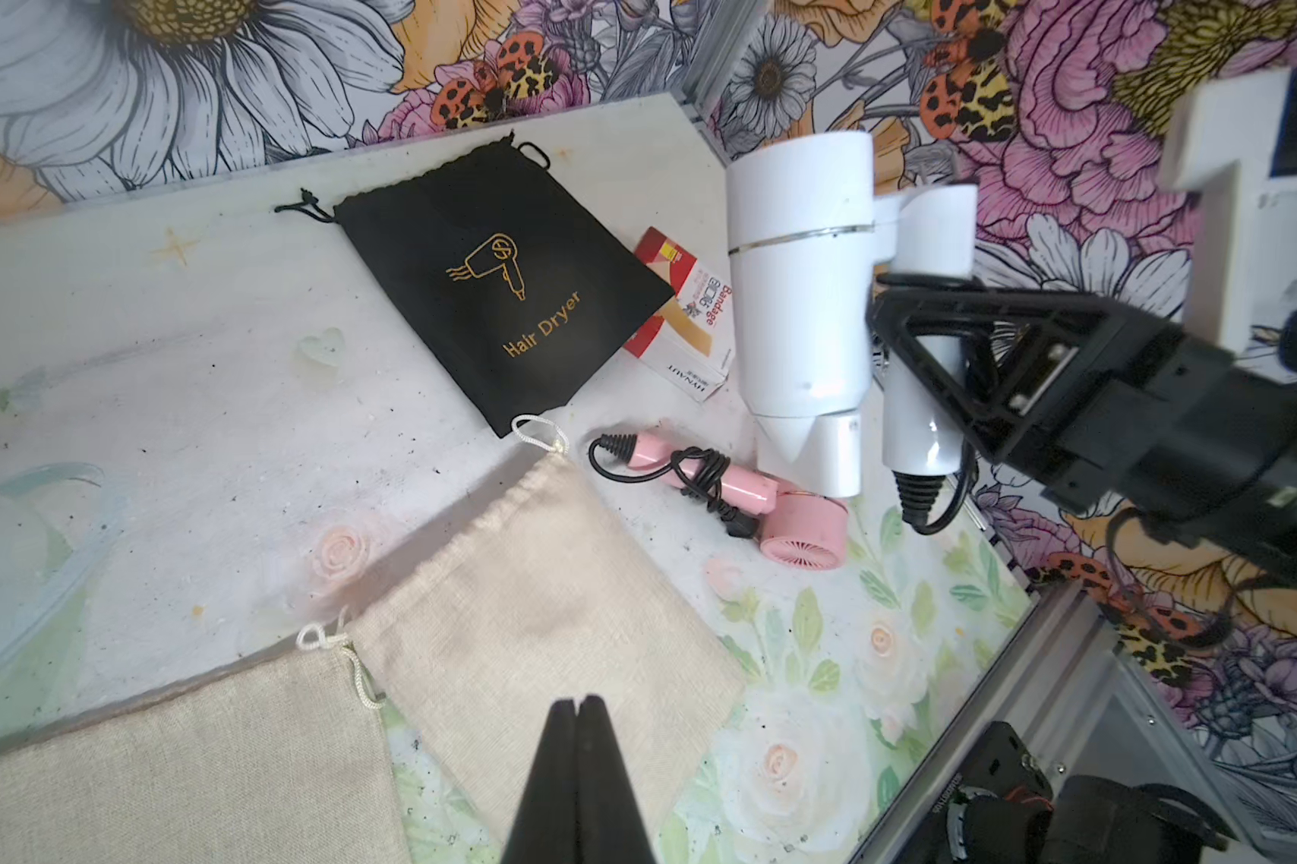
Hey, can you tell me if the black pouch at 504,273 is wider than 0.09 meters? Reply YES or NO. YES
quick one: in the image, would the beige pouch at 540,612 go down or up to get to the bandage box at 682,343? up
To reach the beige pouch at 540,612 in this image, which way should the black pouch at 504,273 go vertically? down
